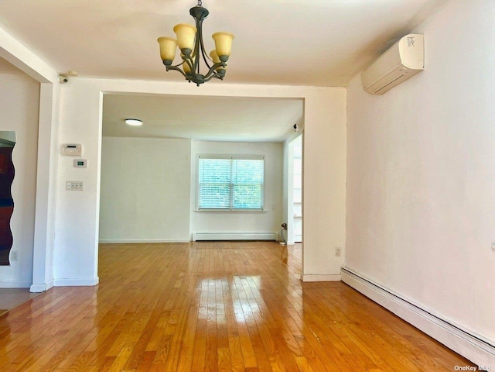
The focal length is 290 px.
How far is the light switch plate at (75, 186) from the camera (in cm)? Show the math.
Edge pixels: (65, 186), (83, 186)
Actual size ~ 21.7 cm
Apparent size = 83 - 65 = 18 px
Distance from the camera = focal length * actual size / apparent size = 290 * 21.7 / 18 = 349.6 cm
